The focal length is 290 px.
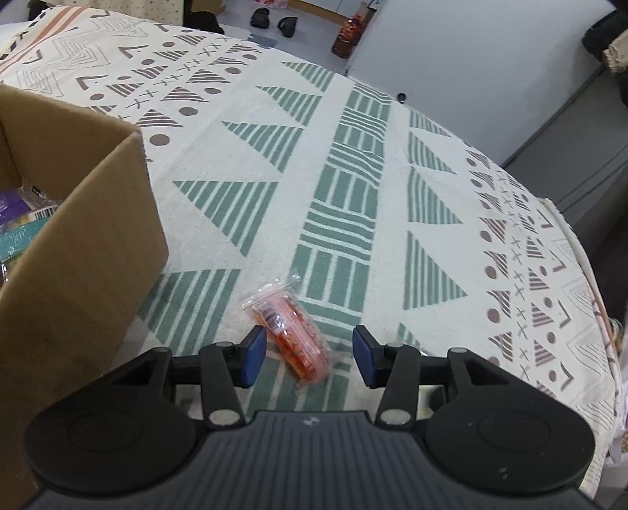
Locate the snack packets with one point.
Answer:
(20, 224)

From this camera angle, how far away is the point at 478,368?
0.080 meters

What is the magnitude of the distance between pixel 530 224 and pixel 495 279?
170mm

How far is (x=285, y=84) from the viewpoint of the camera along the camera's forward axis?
29.1cm

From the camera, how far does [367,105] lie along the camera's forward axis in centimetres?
32.3

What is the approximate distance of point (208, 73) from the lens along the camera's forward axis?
10.32 inches

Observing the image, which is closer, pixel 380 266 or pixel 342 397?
pixel 342 397

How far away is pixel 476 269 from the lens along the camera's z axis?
0.813 feet

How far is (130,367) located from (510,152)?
167.2 cm

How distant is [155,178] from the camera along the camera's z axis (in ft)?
0.603

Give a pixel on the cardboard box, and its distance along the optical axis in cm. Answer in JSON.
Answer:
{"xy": [79, 251], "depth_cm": 6.6}

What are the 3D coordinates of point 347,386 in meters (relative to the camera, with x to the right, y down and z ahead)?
(0.023, 0.075, 0.162)

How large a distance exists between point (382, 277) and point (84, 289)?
184mm

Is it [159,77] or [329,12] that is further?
[329,12]

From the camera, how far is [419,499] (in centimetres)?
3.5

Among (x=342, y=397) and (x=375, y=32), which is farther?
(x=375, y=32)

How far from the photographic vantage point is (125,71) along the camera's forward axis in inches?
9.32

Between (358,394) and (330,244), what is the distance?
0.105m

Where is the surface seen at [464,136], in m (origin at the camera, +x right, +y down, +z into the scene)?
(0.779, -0.628, 1.222)
